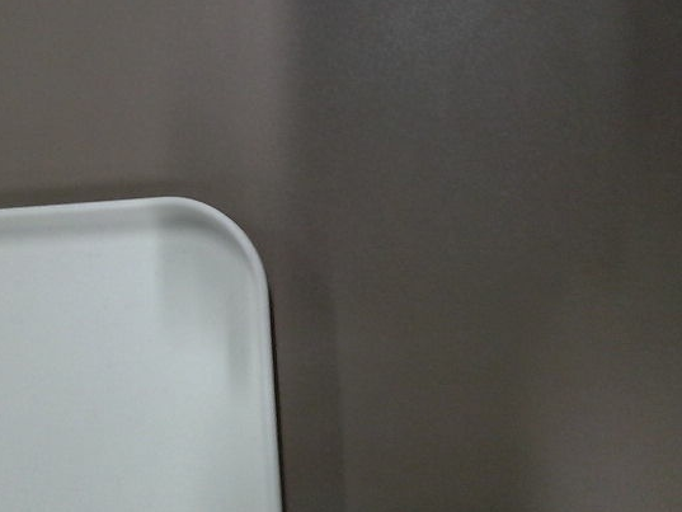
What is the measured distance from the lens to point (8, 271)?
0.230 metres

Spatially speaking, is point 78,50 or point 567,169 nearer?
point 567,169

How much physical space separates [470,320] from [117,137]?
14.9 centimetres

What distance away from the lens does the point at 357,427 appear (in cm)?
21.6

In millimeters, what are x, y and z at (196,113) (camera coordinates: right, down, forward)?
(-54, -53, 217)

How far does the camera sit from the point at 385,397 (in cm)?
21.4

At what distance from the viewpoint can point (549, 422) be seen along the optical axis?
0.207 metres

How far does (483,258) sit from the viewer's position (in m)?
0.206

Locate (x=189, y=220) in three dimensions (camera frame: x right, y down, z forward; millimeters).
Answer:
(-57, -13, 218)

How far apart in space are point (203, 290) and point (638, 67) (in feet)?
0.552

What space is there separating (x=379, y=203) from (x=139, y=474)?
0.456 ft

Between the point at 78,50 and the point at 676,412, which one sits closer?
the point at 676,412

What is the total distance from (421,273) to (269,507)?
0.334ft

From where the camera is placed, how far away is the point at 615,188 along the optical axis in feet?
0.651

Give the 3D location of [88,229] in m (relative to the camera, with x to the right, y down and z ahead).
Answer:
(-0.098, -0.010, 0.224)

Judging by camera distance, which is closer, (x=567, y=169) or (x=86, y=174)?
(x=567, y=169)

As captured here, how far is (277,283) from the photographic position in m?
0.217

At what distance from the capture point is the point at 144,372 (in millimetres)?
225

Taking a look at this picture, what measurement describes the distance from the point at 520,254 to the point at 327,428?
3.68 inches

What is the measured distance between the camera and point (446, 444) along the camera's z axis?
0.696 feet

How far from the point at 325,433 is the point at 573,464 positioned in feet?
0.283
